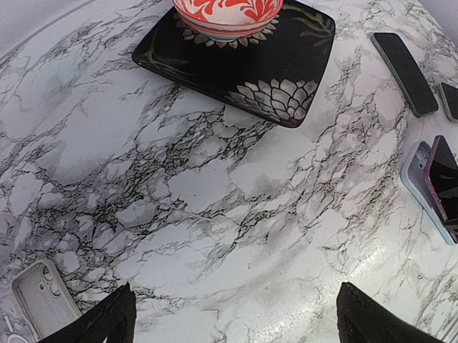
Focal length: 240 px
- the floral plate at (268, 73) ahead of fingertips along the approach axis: 8 inches
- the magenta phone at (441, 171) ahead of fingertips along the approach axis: 5 inches
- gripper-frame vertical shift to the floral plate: 3 inches up
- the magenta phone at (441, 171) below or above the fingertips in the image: above
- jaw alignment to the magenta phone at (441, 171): 9 inches right / 0 inches up
